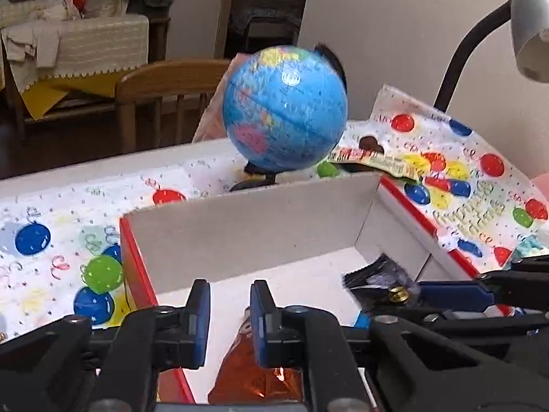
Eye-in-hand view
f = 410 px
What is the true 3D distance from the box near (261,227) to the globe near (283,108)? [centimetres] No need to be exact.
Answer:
About 12 centimetres.
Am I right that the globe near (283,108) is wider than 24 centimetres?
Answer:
No.
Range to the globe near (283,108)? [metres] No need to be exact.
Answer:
About 0.38 metres.
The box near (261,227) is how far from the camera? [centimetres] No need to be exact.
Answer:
About 39 centimetres.
